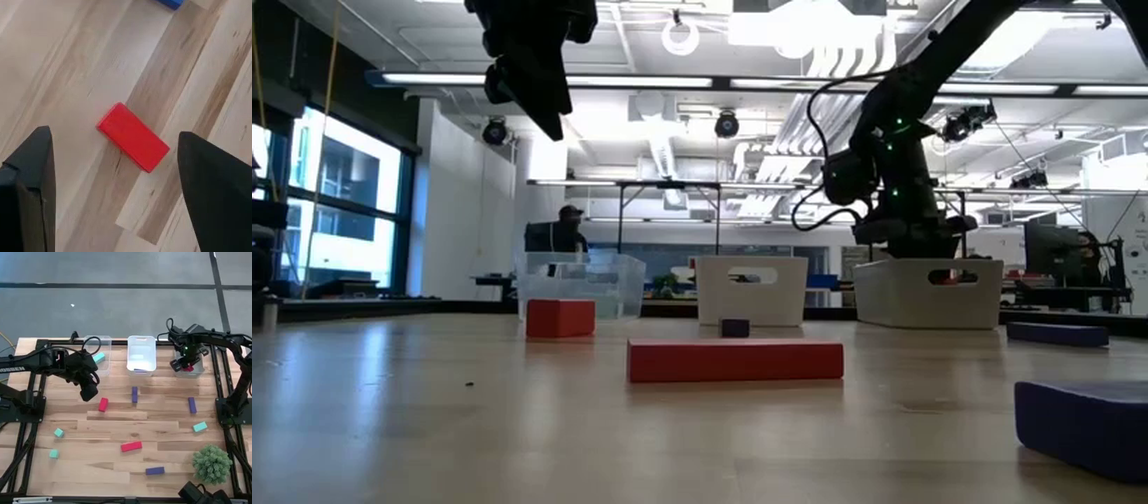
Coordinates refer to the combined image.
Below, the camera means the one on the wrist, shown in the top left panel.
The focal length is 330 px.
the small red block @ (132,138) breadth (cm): 3.0
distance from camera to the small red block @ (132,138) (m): 0.283
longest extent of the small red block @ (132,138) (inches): 2.5
